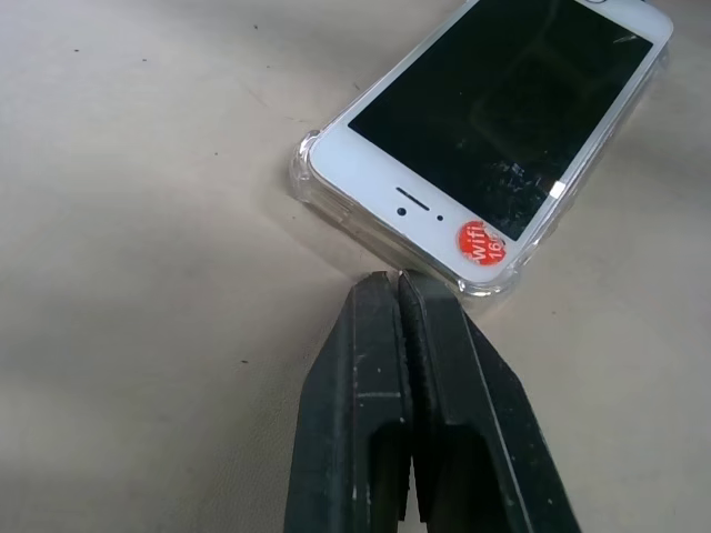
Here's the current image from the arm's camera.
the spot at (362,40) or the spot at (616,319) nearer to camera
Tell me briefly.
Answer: Should be the spot at (616,319).
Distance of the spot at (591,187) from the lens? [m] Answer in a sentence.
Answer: I'd estimate 0.120m.
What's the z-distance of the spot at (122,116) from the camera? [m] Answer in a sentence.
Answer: It's roughly 0.113m from the lens.
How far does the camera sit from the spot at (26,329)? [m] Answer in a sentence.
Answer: It's about 0.090m away.
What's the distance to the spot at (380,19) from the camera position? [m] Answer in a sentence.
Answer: The camera is 0.135m from the spot at (380,19).
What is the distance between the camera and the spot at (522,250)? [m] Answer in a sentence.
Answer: It's 0.103m away.
